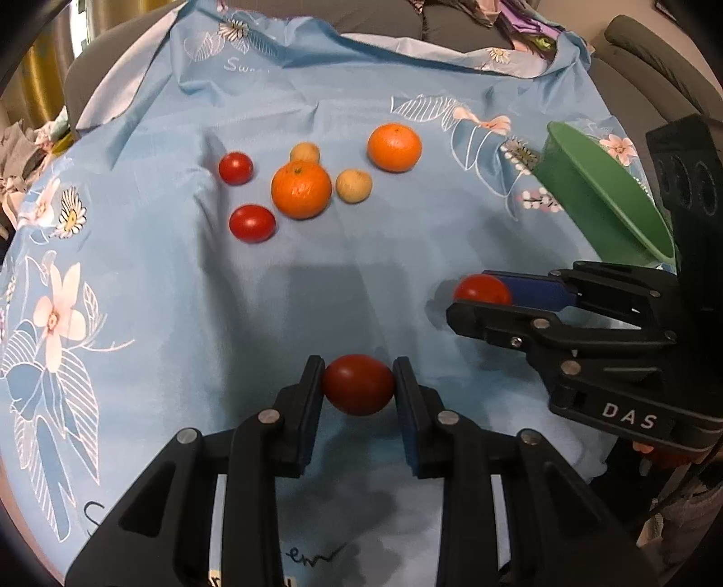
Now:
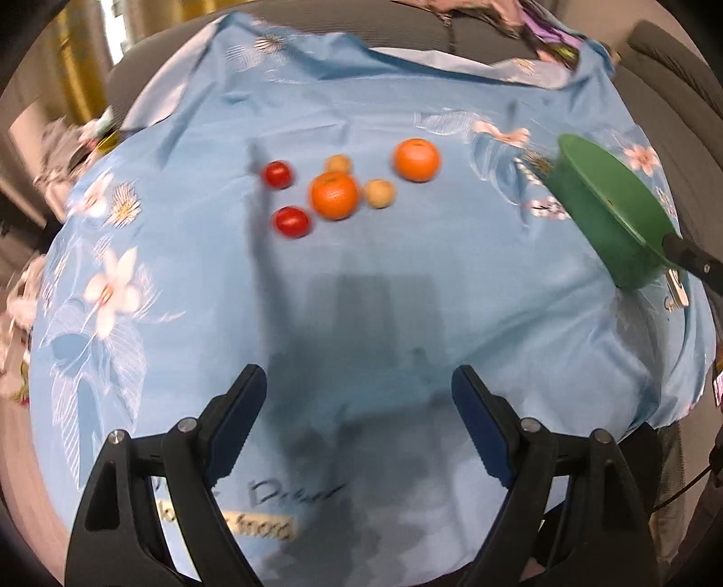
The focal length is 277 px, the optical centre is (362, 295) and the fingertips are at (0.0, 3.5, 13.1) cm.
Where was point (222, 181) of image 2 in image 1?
[173, 178]
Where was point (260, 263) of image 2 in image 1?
[215, 274]
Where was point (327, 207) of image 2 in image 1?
[293, 204]
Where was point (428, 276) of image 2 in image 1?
[412, 279]
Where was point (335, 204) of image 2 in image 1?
[302, 200]
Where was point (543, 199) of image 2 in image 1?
[534, 190]
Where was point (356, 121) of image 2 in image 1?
[325, 106]
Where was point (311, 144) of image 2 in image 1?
[274, 133]
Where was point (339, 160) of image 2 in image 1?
[305, 148]
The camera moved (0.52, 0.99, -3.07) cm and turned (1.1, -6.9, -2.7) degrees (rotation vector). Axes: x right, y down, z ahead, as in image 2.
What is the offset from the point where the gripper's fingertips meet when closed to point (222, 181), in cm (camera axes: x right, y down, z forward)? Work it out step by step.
Same point in image 1: (173, 178)
Lens distortion: too large to triangulate
Estimated depth ≈ 19.0 cm
Right of the camera ≈ -11.4 cm
Down from the camera ≈ -9.2 cm
Offset = (right, down, depth) − fingertips = (-11.4, -9.2, 19.0) − (0.0, 3.5, 13.1) = (-11.4, -12.7, 5.9) cm
Between the fingers? no
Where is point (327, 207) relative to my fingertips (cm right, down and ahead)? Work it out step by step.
Same point in image 1: (293, 204)
Lens distortion: small
Corrected for the turn = (293, 204) rotated by (-1.1, 6.9, 2.7) degrees = (332, 209)
Disparity in x = 332 − 327 = 5 px, too small to triangulate
Estimated depth ≈ 19.0 cm
Right of the camera ≈ -2.5 cm
Down from the camera ≈ -6.2 cm
Offset = (right, down, depth) − fingertips = (-2.5, -6.2, 19.0) − (0.0, 3.5, 13.1) = (-2.5, -9.7, 5.9) cm
Between the fingers? no
